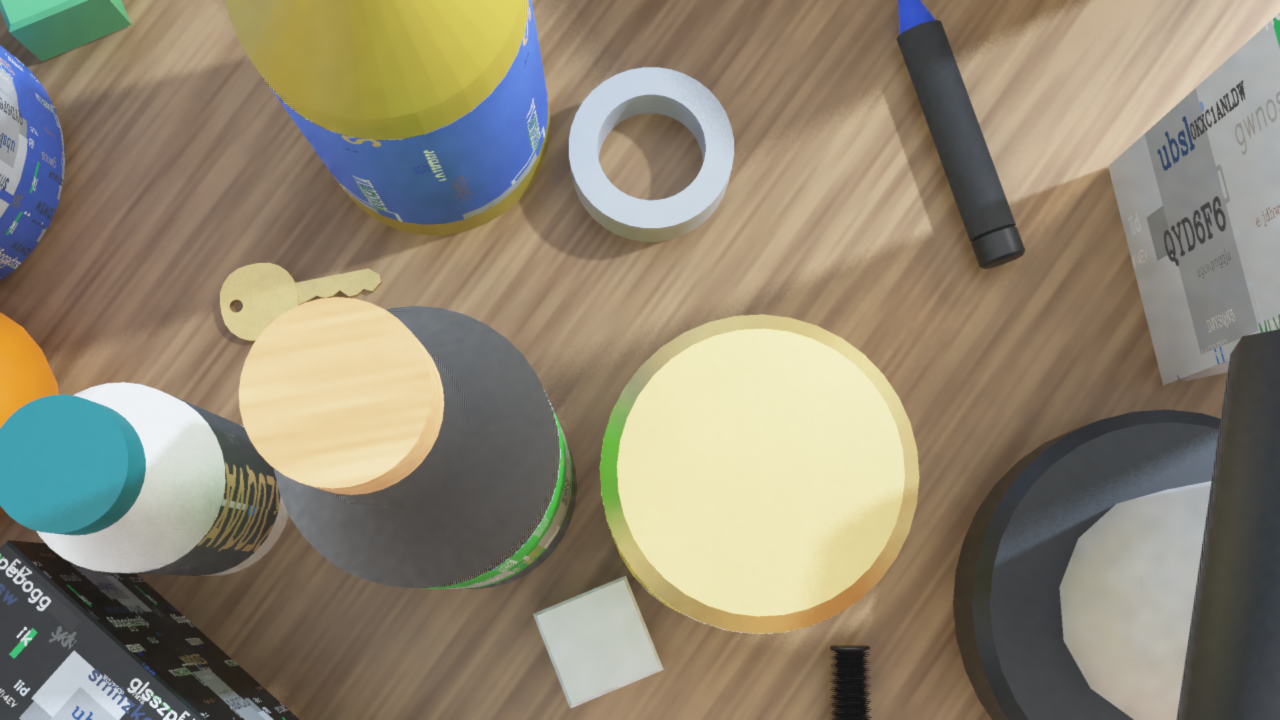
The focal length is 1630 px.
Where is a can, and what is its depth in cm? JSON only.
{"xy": [759, 474], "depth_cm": 37.4}
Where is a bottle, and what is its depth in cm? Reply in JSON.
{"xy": [139, 483], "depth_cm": 36.1}
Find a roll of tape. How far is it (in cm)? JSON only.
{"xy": [657, 99], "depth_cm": 48.5}
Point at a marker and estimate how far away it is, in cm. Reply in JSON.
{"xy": [957, 137], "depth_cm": 48.4}
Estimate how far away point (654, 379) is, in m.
0.377
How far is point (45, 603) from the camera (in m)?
0.399
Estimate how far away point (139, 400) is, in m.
0.383
